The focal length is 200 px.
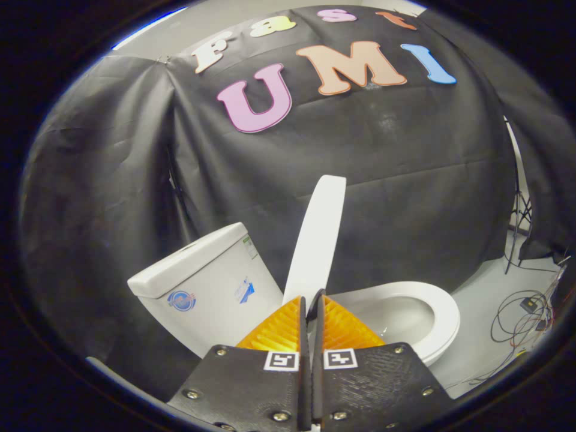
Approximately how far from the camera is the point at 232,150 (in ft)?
2.56

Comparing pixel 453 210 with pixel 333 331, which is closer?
pixel 333 331

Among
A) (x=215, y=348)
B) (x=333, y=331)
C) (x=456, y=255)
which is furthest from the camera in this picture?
(x=456, y=255)

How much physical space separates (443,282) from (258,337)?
924mm

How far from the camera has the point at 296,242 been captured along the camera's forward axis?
31.29 inches

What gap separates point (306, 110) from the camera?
0.64m

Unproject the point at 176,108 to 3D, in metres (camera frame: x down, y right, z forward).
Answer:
(-0.625, -0.584, 0.729)

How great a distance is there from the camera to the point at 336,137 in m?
0.64

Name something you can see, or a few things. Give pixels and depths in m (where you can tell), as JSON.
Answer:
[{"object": "floor", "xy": [480, 288]}, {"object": "toilet tank", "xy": [204, 282]}, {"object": "black cloth wall", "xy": [402, 180], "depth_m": 0.597}, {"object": "bowl", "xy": [396, 315]}, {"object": "toilet lid", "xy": [318, 234]}, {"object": "toilet seat", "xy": [438, 318]}]

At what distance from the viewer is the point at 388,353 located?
0.06m

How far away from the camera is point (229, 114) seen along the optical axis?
0.74 meters

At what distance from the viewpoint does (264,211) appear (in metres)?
0.80

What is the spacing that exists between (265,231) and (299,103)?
0.61m

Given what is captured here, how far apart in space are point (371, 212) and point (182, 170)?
77.9 centimetres

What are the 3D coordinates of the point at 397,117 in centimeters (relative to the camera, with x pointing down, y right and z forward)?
(-41.2, 37.6, 54.0)

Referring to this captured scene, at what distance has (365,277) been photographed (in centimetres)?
73.9

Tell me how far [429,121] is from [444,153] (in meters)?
0.15

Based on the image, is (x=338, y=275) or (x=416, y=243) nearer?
(x=416, y=243)
